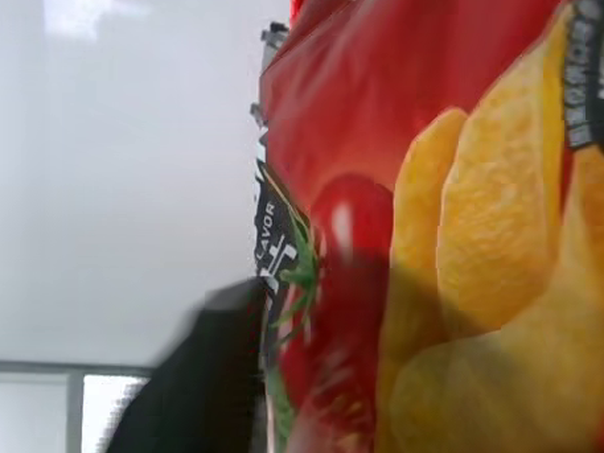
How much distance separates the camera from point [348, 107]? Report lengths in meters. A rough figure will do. approx. 0.10 m
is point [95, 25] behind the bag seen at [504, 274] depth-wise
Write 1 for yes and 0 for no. 1
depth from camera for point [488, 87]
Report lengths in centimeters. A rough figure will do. approx. 8 cm
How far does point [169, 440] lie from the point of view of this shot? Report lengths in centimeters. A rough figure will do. approx. 7 cm
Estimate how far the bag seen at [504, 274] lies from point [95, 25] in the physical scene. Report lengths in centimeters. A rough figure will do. approx. 83 cm
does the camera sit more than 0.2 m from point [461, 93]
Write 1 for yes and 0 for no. 0
